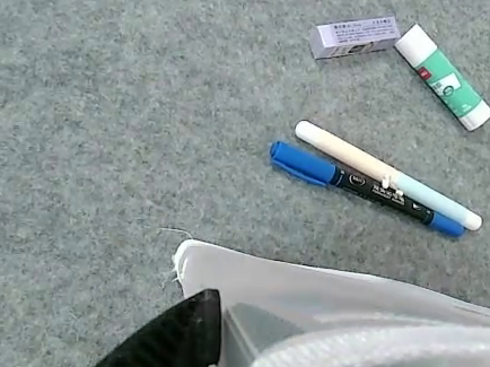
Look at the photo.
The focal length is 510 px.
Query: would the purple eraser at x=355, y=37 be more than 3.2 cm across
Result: Nope
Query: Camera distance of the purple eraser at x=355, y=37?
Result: 30.3 cm
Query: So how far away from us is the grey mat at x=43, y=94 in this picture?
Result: 25.4 cm
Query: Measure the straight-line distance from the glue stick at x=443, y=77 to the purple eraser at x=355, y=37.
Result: 6.1 cm
